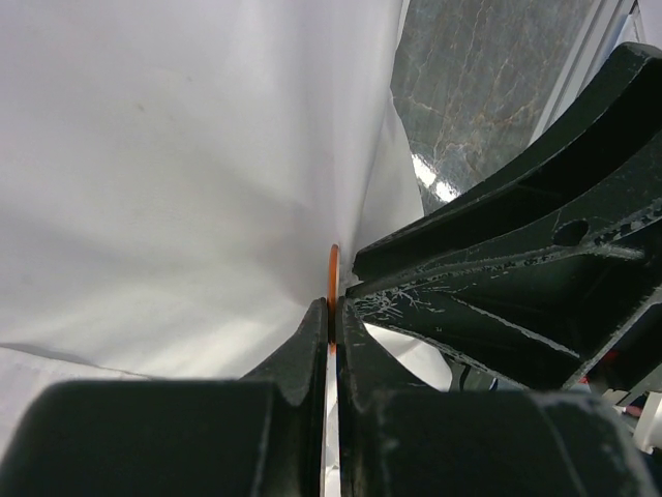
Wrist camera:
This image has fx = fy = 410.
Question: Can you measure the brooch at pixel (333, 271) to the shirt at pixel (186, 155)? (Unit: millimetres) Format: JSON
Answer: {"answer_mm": 77}

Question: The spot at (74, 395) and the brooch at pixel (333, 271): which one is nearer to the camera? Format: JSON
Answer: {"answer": "spot at (74, 395)"}

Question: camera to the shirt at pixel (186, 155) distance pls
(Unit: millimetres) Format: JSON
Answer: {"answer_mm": 163}

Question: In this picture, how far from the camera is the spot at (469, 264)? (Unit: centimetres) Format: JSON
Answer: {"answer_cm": 12.3}

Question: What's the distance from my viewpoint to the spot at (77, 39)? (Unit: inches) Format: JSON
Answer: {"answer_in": 5.2}

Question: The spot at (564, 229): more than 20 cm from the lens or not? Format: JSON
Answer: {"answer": false}

